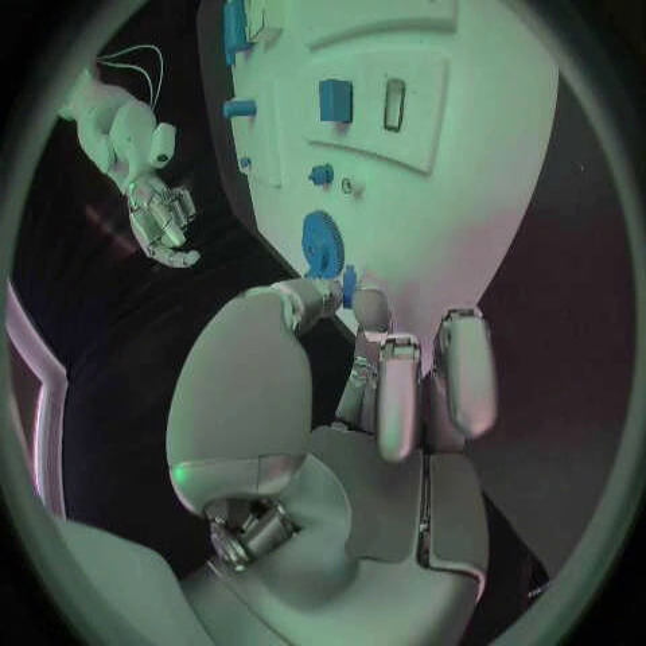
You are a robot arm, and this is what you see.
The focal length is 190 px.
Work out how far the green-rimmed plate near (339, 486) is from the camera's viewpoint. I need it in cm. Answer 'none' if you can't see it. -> none
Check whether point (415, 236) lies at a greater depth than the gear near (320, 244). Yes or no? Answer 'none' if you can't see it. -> no
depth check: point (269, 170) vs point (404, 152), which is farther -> Point (269, 170) is further away.
